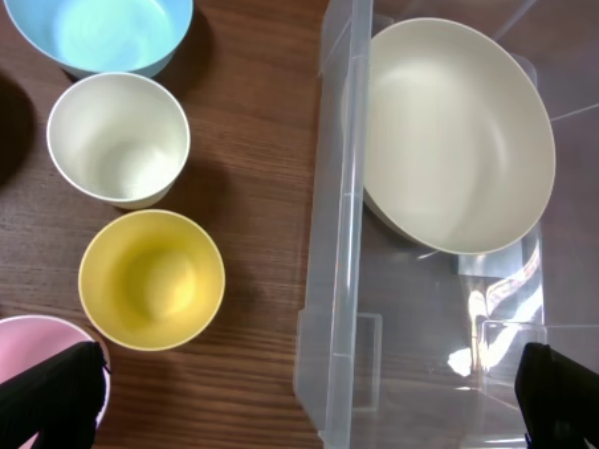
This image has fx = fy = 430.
Suppose a fan blew on the yellow cup from the side that faces away from the centre of the picture. Which way would it get pushed, left or right? right
Would the yellow cup mostly fit inside a crop of the image's left half? yes
Is the container at (420, 318) less or more of a hazard to an arm working on the right side of the view than to one on the left? more
